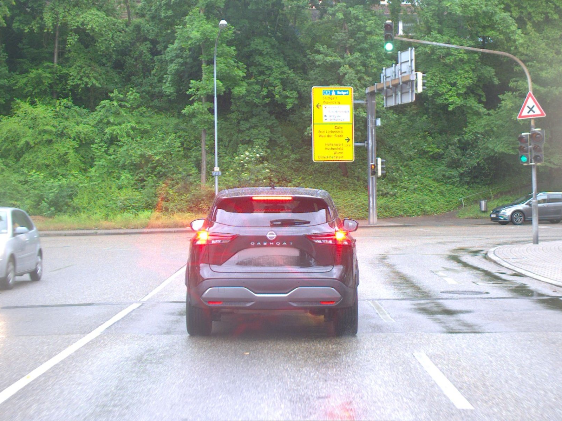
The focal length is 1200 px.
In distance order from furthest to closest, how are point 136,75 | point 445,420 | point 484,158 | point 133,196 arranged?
1. point 136,75
2. point 484,158
3. point 133,196
4. point 445,420

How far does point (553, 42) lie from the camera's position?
6290 cm

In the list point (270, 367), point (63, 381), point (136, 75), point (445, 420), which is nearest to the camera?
point (445, 420)

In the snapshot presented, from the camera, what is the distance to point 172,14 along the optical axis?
6130 cm

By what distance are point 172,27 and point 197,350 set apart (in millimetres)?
54176

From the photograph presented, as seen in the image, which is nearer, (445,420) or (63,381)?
(445,420)

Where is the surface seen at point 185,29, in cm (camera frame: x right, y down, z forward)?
(-543, -1028, 6882)

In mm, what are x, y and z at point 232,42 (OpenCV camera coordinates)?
(-2401, -8214, 59220)

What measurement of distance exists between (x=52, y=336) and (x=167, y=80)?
59163 mm

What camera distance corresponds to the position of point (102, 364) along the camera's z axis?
426 inches

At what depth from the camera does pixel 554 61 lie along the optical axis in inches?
2486

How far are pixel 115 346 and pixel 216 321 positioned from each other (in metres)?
1.05

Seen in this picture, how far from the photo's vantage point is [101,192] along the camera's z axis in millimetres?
59658

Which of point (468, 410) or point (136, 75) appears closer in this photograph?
point (468, 410)

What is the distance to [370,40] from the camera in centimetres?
6108

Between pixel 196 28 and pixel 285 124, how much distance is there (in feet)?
40.3

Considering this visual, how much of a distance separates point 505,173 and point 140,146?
20123 millimetres

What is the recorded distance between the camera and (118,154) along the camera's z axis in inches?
2430

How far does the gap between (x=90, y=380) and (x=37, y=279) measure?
14.0m

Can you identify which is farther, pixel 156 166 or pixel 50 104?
pixel 50 104

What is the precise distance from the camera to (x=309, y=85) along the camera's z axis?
62.3 meters

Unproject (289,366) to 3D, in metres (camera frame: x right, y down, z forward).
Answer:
(0.08, 1.39, 10.84)

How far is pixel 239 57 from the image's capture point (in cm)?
5909
